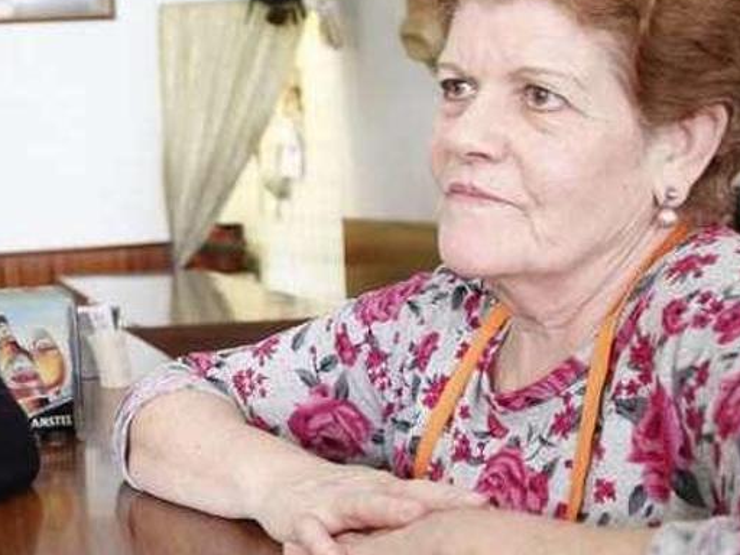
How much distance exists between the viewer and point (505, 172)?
1.19m

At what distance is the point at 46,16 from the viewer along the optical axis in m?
6.43

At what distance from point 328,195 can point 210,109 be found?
75 cm

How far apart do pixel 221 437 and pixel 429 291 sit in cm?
28

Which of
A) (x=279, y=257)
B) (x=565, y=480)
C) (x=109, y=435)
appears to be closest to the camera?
(x=565, y=480)

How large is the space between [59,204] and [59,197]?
33 mm

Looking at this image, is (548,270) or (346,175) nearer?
(548,270)

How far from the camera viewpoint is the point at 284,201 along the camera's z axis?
798 centimetres

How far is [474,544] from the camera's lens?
954 millimetres

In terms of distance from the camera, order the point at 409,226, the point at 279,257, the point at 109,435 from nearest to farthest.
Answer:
the point at 109,435 → the point at 409,226 → the point at 279,257

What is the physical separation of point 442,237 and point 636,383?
21 cm

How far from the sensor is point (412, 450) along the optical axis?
136cm

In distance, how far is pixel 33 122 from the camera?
256 inches

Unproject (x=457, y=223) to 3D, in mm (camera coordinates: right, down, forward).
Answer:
(70, -44, 1211)

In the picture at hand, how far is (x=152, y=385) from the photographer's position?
1.46 m

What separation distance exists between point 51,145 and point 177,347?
3.73m

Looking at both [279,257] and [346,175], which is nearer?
[346,175]

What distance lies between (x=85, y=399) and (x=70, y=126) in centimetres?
477

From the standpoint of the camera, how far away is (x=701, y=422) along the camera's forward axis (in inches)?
40.1

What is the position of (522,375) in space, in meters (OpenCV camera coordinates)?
(0.13, 0.08, 1.29)

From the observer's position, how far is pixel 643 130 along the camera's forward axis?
1.20 metres

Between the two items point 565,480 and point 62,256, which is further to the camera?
point 62,256

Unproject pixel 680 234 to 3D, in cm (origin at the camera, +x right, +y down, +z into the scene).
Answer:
(25, -4, 124)
